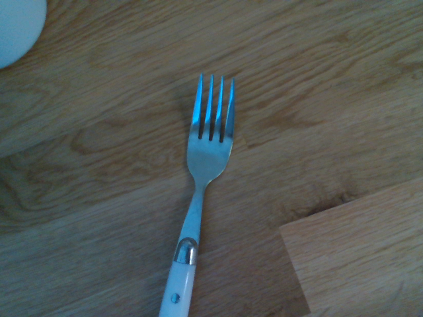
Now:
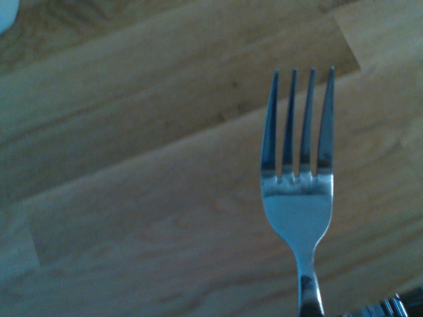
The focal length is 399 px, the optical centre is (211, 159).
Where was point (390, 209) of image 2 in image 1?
out of view
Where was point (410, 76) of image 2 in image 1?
out of view
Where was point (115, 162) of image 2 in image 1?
out of view
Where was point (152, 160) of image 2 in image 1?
out of view
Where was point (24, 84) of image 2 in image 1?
out of view
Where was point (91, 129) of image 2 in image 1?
out of view
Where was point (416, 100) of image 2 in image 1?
out of view
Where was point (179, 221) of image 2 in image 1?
out of view
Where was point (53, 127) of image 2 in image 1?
out of view
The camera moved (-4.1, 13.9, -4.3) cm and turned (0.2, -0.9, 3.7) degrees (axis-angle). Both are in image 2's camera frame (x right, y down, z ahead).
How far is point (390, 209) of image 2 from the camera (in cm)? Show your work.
In image 1: out of view, so can't triangulate
Depth by eye ≈ 24.5 cm
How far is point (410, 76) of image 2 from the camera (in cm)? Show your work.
In image 1: out of view, so can't triangulate
Depth by eye ≈ 25.9 cm
